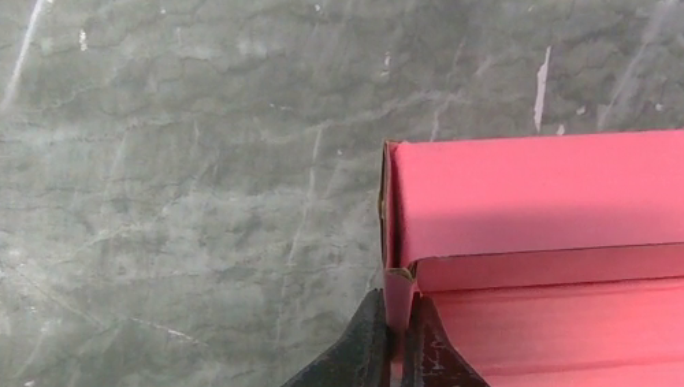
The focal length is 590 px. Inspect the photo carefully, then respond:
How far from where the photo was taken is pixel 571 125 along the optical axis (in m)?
0.179

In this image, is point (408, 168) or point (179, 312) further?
point (179, 312)

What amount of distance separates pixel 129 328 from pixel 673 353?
5.98 inches

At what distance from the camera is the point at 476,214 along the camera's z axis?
95mm

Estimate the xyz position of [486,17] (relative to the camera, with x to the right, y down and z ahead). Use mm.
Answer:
(42, -51, 170)

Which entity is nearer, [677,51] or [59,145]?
[59,145]

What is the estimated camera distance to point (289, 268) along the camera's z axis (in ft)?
0.568

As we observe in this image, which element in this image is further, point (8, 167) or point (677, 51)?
point (677, 51)

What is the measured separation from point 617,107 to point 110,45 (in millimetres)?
146

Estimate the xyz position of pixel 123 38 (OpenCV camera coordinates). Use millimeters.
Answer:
(-53, -38, 158)

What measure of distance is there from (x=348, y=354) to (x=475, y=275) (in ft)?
0.193

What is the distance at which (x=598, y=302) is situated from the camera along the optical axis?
156mm

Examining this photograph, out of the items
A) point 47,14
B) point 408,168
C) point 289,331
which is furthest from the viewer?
point 289,331

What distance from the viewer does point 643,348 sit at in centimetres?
15.3

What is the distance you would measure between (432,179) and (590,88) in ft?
0.348

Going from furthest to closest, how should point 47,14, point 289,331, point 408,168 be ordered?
point 289,331
point 47,14
point 408,168

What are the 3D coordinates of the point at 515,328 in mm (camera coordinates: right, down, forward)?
(48, 38, 158)

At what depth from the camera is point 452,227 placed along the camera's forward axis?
0.095m

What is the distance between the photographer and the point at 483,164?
0.322 feet

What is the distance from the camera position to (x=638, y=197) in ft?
0.306

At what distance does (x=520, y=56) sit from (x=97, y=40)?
0.113 m

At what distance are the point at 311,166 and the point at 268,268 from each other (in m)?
0.032

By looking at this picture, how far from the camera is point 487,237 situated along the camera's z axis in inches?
3.70
